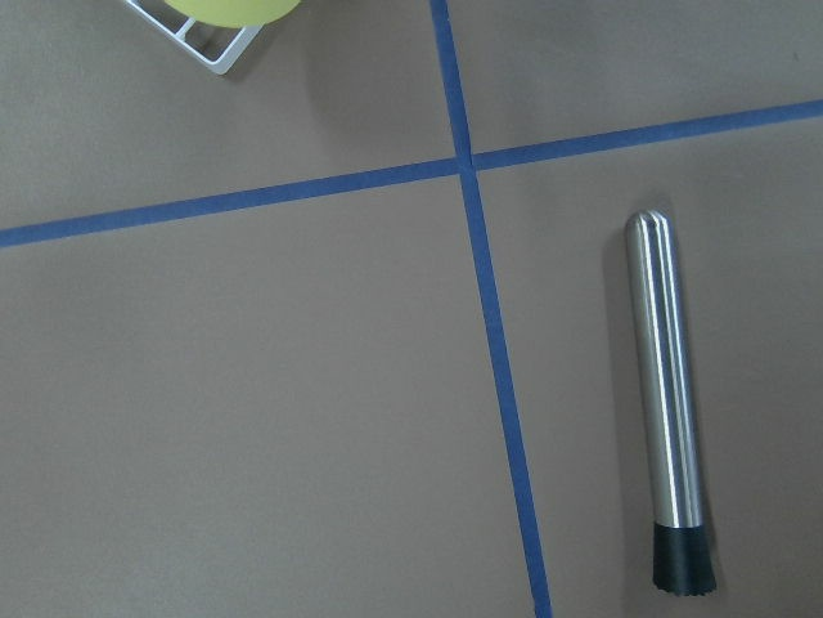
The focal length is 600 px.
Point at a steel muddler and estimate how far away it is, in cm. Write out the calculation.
Pixel: (669, 412)
Opposite edges: (643, 406), (692, 401)
Apparent size = √((692 - 643)² + (406 - 401)²) = 49 px
Actual size ≈ 2.7 cm
Distance from the camera = focal length × actual size / apparent size = 600 × 2.7 / 49 = 33.1 cm
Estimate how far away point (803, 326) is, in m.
0.350
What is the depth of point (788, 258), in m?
0.350
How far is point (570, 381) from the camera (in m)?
0.343
